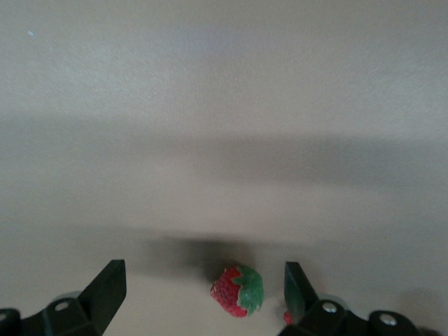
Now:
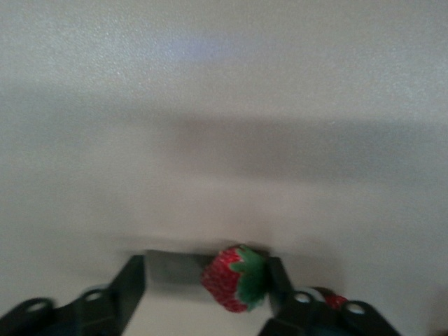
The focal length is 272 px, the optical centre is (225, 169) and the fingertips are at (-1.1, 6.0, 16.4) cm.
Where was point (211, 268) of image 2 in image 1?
[218, 283]
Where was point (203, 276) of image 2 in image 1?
[212, 289]
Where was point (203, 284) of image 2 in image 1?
[212, 295]
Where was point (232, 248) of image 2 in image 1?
[234, 266]
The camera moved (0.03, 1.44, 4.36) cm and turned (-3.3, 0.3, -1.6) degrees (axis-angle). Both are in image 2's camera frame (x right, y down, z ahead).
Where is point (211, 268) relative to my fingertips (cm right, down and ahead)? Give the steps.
Match in image 1: (218, 283)
Lens distortion: small
Without the rotation = (218, 283) rotated by (3.3, -0.3, 1.6) degrees = (214, 265)
Shift in x = 214 - 211 = 3 px, too small to triangulate
Depth ≈ 14.4 cm
Right of the camera = (x - centre x) × depth / focal length = (211 - 225) × 14.4 / 272 = -0.7 cm
Down from the camera = (y - centre y) × depth / focal length = (268 - 169) × 14.4 / 272 = 5.2 cm
Offset = (right, down, depth) - fingertips = (-0.7, 5.2, 14.4) - (-1.1, 6.0, 16.4) = (0.4, -0.8, -2.0) cm
Between the fingers? yes
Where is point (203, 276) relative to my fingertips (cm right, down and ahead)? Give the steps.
Match in image 1: (212, 289)
Lens distortion: small
Without the rotation = (212, 289) rotated by (3.3, -0.3, 1.6) degrees = (208, 270)
Shift in y = 270 - 276 = -6 px, too small to triangulate
Depth ≈ 14.9 cm
Right of the camera = (x - centre x) × depth / focal length = (203 - 225) × 14.9 / 272 = -1.2 cm
Down from the camera = (y - centre y) × depth / focal length = (276 - 169) × 14.9 / 272 = 5.9 cm
Offset = (right, down, depth) - fingertips = (-1.2, 5.9, 14.9) - (-1.1, 6.0, 16.4) = (-0.1, -0.1, -1.5) cm
Between the fingers? yes
